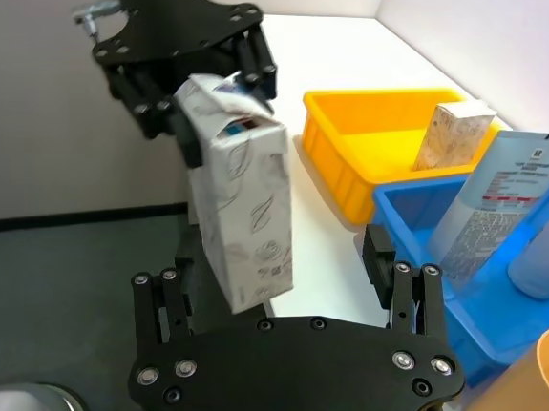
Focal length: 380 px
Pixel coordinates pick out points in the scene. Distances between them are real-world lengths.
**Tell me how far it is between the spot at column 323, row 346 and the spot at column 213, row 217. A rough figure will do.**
around 0.08 m

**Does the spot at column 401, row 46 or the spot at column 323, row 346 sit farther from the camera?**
the spot at column 401, row 46

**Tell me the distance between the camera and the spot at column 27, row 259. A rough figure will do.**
around 1.16 m

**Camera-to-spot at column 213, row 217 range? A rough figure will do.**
around 0.17 m

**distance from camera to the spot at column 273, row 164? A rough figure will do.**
around 0.16 m

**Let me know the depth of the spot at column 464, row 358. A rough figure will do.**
around 0.28 m

